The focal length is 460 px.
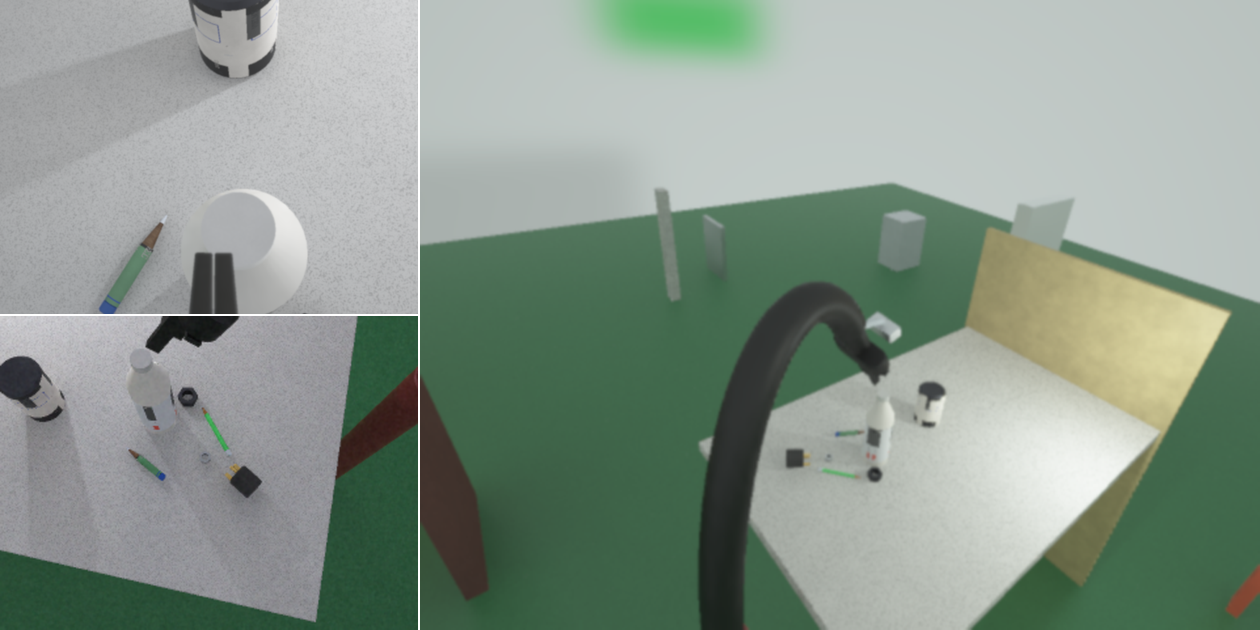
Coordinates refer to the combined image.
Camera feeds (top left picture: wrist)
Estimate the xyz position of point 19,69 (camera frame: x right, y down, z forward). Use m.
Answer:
(-0.193, -0.089, 0.464)

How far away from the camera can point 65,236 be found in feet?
1.314

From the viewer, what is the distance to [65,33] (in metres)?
0.473

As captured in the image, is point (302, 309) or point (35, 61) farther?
point (35, 61)

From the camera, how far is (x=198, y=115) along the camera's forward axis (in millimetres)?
426

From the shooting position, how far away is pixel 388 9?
44.2 centimetres

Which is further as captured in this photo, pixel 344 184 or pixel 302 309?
pixel 344 184

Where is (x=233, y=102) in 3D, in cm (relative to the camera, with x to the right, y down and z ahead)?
(2.3, -5.0, 42.7)

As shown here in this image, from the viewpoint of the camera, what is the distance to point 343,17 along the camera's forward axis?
44.5 centimetres

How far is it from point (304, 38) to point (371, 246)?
0.203 meters

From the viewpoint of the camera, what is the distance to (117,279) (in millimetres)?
373

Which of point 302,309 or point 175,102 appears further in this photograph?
point 175,102

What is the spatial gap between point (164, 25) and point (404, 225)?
0.292m

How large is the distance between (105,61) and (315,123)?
214mm

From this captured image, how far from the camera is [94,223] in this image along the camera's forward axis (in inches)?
15.82

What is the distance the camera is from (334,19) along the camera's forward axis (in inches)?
17.52

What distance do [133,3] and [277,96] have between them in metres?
0.185
